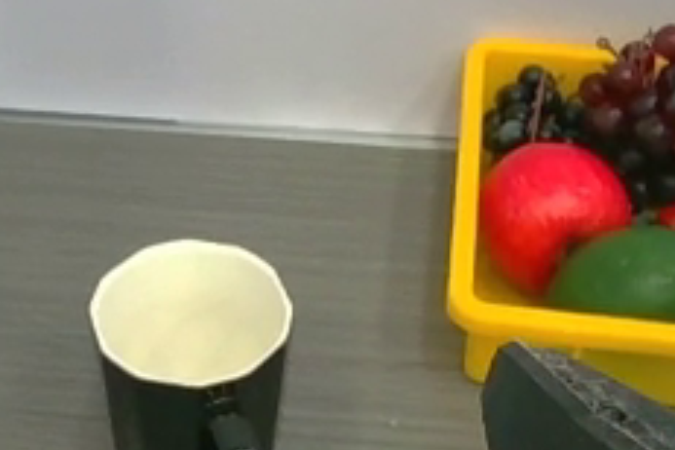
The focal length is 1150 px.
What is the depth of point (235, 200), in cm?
69.6
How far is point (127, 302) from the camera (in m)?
0.494
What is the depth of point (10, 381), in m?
0.591
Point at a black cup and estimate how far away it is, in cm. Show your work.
Pixel: (188, 319)
Edges: (103, 367), (279, 391)
Apparent size = √((279 - 103)² + (391 - 367)²) = 178 px
Actual size ≈ 7.2 cm
Depth = focal length × actual size / apparent size = 1150 × 7.2 / 178 = 46.5 cm
